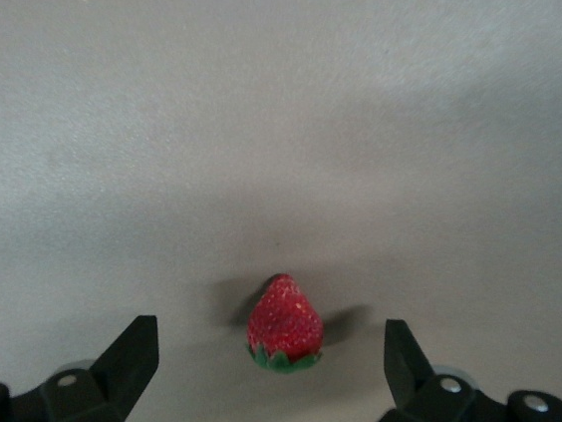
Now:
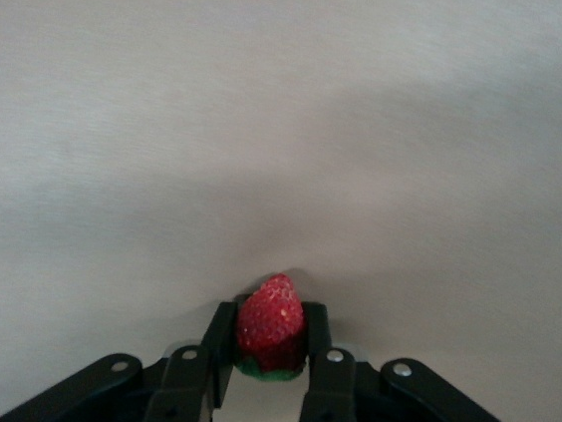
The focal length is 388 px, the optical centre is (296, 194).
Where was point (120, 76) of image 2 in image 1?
[99, 89]
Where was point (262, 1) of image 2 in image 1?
[230, 17]
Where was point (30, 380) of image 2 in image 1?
[23, 380]
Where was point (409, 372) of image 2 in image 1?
on the gripper
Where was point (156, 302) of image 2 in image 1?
[142, 300]
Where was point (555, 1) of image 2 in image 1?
[494, 12]
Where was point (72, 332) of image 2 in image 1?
[62, 333]
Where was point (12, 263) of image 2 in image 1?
[2, 270]
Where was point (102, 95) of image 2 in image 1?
[83, 108]
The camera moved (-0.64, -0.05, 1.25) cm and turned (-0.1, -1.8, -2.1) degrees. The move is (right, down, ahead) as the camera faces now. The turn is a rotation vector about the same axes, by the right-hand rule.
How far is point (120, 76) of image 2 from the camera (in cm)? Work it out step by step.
Same point in image 1: (99, 89)
Lens distortion: small
With the camera's turn undone = (99, 89) rotated by (0.1, 1.8, 2.1) degrees = (118, 83)
Shift in y = 83 - 76 = 7 px, too small to triangulate
Depth ≈ 14.7 cm
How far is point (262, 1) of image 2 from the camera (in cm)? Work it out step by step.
Same point in image 1: (230, 17)
Lens distortion: small
With the camera's turn undone = (230, 17) rotated by (0.1, 1.8, 2.1) degrees = (249, 15)
Shift in y = 15 - 1 = 14 px
Pixels from centre = 15 - 194 = -179 px
Depth = (focal length × move down - pixels from centre × move ahead) / shift = (388 × (-0.05) - (-179) × 1.25) / 14 = (-19.4 - (-223.75)) / 14 = 204.35 / 14 = 14.6 cm
